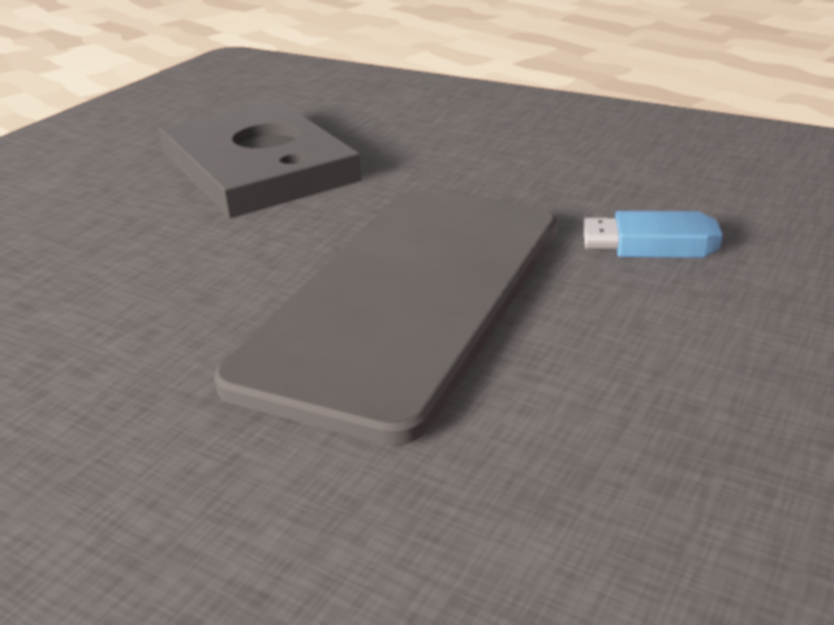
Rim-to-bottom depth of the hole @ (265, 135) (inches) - 0.2 inches
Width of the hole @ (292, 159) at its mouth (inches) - 0.4 inches
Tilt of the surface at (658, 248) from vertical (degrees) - 0 deg
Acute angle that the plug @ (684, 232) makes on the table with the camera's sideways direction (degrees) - 6 deg
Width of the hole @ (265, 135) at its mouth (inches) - 1.2 inches
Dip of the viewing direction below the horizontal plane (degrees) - 33 deg
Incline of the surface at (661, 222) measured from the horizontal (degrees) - 0 deg
